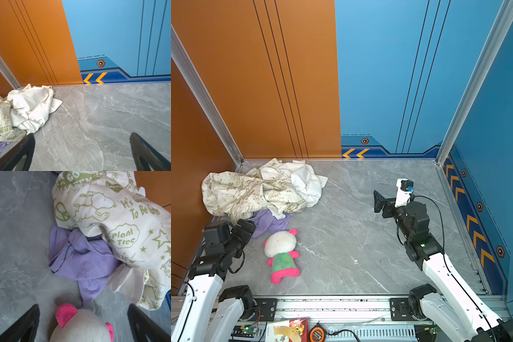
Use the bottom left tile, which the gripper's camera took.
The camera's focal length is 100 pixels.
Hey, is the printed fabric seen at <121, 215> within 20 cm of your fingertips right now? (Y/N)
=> Y.
